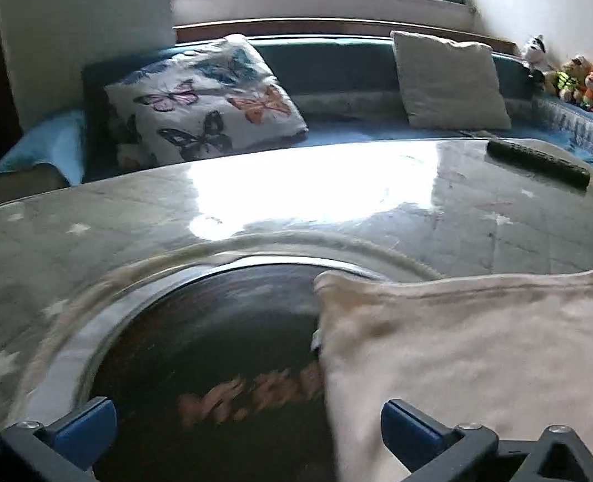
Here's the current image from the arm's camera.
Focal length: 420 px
In the actual world, the surface at (301, 392) is how far from the table at (357, 200)? No need to be exact. Write "NOT_FOUND" for anything that's not in the picture. ~225 millimeters
How far does the surface at (320, 201) lie from the point of view of this shot? No need to be exact. ~388 millimeters
Point to the remote, then give the depth in millimeters. Write "NOT_FOUND" for anything that's not in the picture. (538, 164), 506 millimeters
